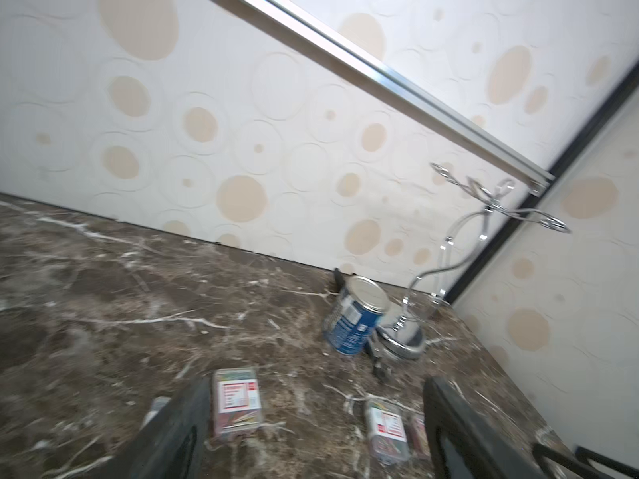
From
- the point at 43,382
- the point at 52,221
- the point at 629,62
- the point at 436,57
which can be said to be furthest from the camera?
the point at 629,62

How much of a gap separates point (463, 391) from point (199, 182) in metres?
0.667

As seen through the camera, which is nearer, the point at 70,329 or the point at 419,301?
the point at 70,329

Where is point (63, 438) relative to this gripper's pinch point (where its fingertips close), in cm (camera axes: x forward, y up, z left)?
(15.0, -12.4, 23.8)

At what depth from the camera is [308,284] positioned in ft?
1.962

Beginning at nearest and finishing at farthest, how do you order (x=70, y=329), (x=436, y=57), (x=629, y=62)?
1. (x=70, y=329)
2. (x=436, y=57)
3. (x=629, y=62)

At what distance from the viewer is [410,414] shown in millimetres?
446

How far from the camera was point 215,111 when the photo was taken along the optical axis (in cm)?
48.6

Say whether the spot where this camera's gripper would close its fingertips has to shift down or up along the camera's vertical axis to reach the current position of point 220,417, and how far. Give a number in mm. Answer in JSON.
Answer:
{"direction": "down", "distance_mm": 137}

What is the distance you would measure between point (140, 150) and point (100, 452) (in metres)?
0.433

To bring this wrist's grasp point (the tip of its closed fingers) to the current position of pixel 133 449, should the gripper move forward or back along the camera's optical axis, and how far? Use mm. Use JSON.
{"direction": "back", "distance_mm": 33}

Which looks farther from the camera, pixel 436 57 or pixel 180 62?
pixel 436 57

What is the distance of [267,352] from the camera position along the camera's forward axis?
41.6cm

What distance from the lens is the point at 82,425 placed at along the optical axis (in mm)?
258

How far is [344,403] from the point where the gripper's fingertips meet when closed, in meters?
0.363

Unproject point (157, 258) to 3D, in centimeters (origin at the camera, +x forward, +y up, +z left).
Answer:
(46.7, -3.1, 28.6)

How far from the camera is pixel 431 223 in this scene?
2.557 ft

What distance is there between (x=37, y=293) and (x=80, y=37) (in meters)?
0.348

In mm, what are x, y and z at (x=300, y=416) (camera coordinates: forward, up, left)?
(362, -224, 27)

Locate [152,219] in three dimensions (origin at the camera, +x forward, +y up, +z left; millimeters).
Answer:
(552, 38, 350)

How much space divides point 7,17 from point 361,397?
0.721 metres

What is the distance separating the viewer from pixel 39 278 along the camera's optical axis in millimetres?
349

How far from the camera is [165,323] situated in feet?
1.242

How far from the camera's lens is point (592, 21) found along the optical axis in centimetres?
57.0

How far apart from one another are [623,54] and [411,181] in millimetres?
536

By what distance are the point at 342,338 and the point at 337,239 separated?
0.973 ft

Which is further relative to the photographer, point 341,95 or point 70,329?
point 341,95
